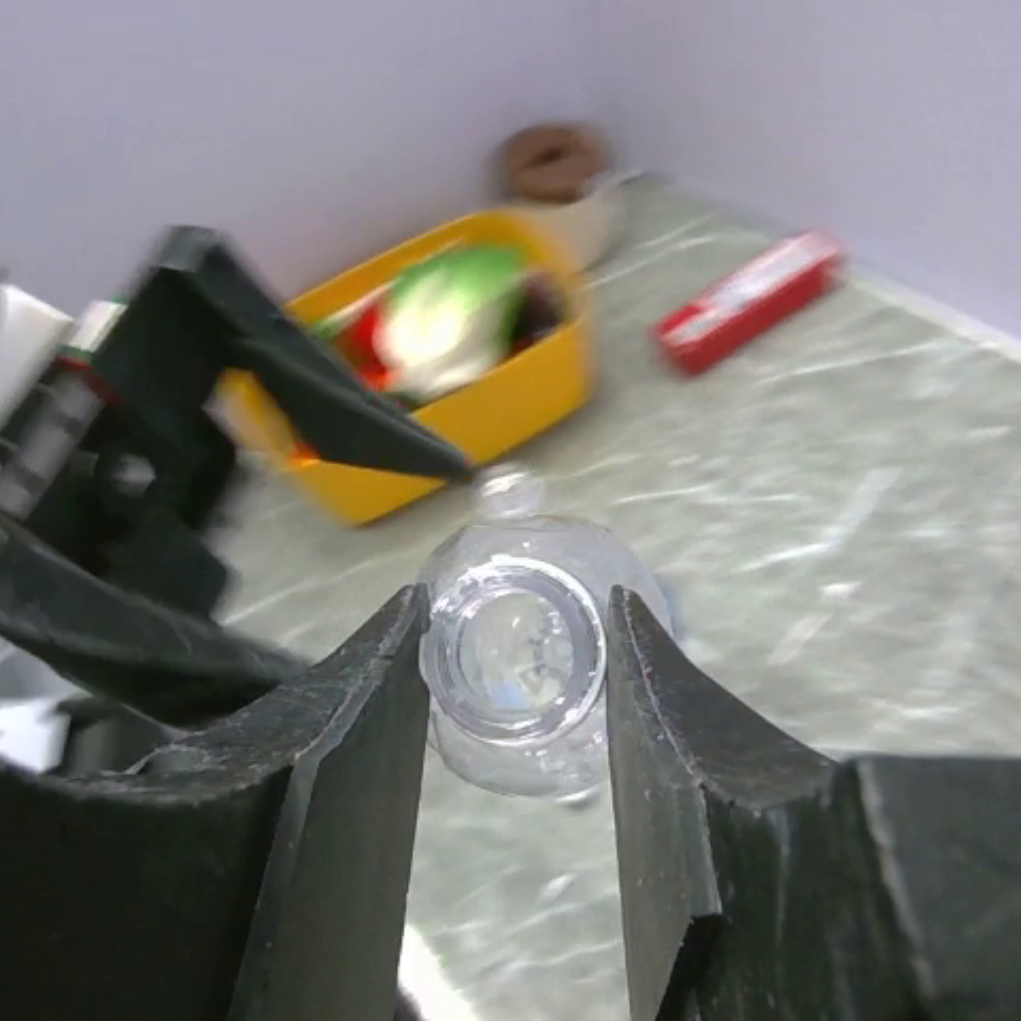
I'm about to grab the red box at (775, 286). How wide is it? -> About 6.0 cm
please estimate depth for the red box at (775, 286) -> About 77.6 cm
From the image, estimate how long the red box at (775, 286) really is. -> About 19.9 cm
